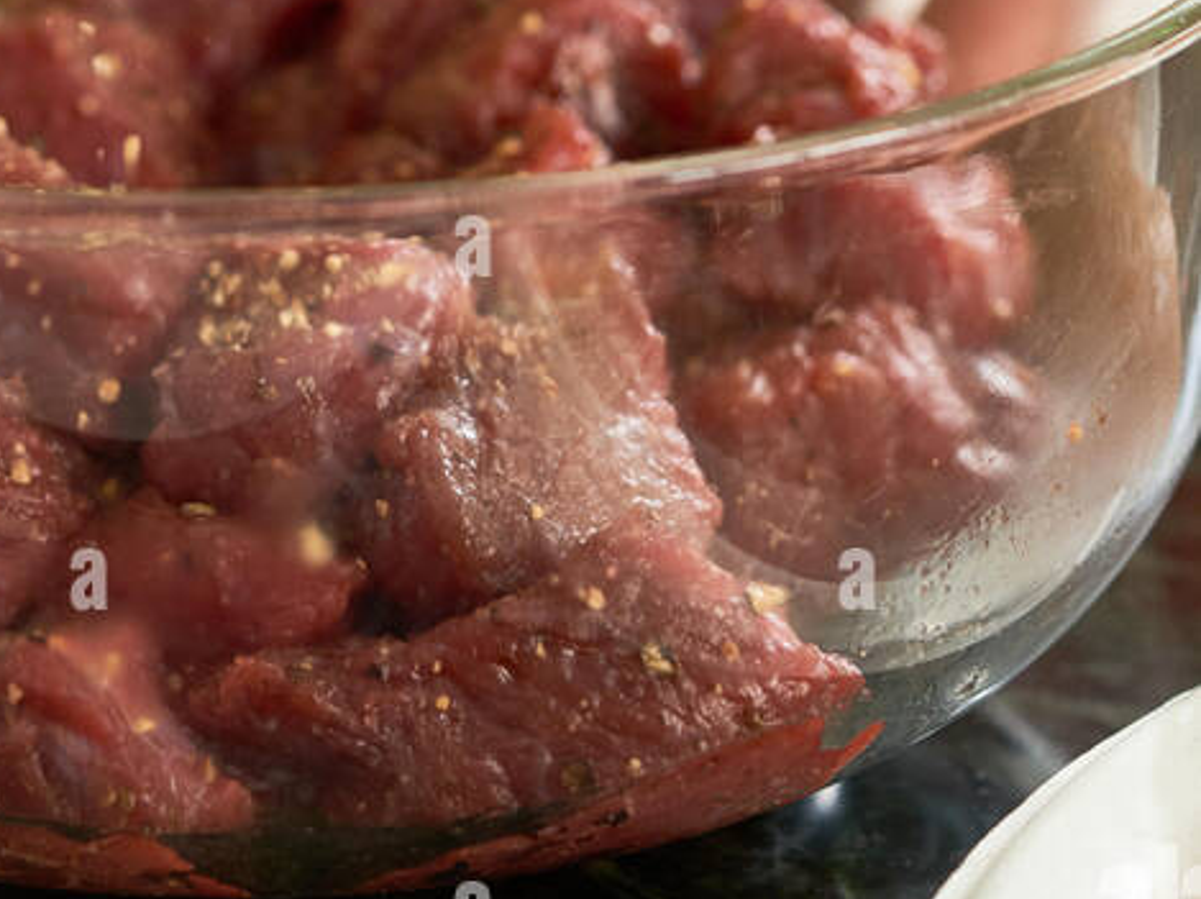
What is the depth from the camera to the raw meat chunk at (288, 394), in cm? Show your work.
Opposite edges: (155, 366), (441, 366)
Physical size across the line of sight: about 2.2 cm
Size in pixels = 441 - 155 = 286 px
Focal length: about 7460 px
Distance = focal length * physical size / size in pixels = 7460 * 2.2 / 286 = 57.4 cm
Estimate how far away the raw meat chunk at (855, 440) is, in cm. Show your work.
Opposite edges: (709, 478), (1034, 392)
Physical size across the line of sight: about 2.6 cm
Size in pixels = sqrt((1034 - 709)^2 + (478 - 392)^2) = 336 px
Distance = focal length * physical size / size in pixels = 7460 * 2.6 / 336 = 57.7 cm
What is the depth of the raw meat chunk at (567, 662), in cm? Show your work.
Opposite edges: (247, 782), (777, 611)
Physical size across the line of sight: about 4.2 cm
Size in pixels = sqrt((777 - 247)^2 + (782 - 611)^2) = 557 px
Distance = focal length * physical size / size in pixels = 7460 * 4.2 / 557 = 56.3 cm
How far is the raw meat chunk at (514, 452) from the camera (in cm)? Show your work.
Opposite edges: (355, 543), (691, 446)
Physical size across the line of sight: about 2.7 cm
Size in pixels = sqrt((691 - 355)^2 + (543 - 446)^2) = 350 px
Distance = focal length * physical size / size in pixels = 7460 * 2.7 / 350 = 57.5 cm
